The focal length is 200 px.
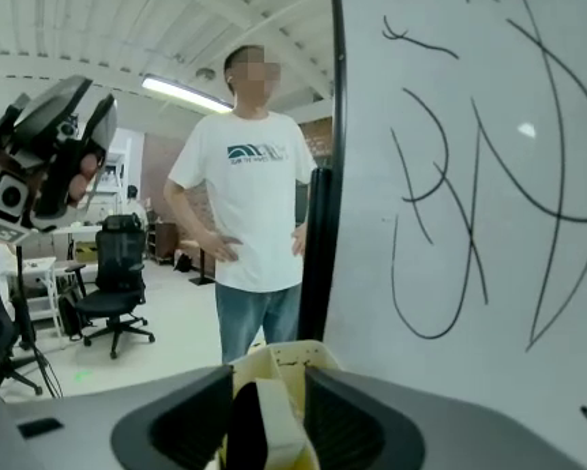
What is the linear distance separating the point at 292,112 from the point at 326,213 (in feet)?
9.904

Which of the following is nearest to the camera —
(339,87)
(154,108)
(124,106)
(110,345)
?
(339,87)

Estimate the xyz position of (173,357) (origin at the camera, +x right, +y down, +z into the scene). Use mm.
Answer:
(-987, 1001, 1341)

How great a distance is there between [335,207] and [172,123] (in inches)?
142.19

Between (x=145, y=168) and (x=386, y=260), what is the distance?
26.219 feet

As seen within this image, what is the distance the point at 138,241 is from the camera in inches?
64.35

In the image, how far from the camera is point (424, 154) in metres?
0.100

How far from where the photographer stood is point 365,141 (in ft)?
0.483

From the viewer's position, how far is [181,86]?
1.723m

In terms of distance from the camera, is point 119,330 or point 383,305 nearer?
point 383,305

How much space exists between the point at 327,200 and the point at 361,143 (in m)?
0.059

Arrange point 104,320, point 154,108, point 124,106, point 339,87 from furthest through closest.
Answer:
point 154,108 → point 124,106 → point 104,320 → point 339,87

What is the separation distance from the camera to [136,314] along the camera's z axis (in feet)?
6.227

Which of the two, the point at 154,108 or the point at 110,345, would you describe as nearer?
the point at 110,345

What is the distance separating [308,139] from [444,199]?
2.774m

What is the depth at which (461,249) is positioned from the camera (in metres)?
0.079

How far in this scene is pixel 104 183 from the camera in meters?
1.867

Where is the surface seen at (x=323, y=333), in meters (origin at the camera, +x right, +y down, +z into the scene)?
(0.031, 0.097, 0.190)

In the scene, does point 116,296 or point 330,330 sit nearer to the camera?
point 330,330

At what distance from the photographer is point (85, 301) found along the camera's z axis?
1.107 metres

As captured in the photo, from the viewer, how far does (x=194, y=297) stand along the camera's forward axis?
8.902 ft

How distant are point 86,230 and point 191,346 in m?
1.670

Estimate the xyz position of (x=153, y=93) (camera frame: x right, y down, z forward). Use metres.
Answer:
(-1.693, -1.867, 2.041)
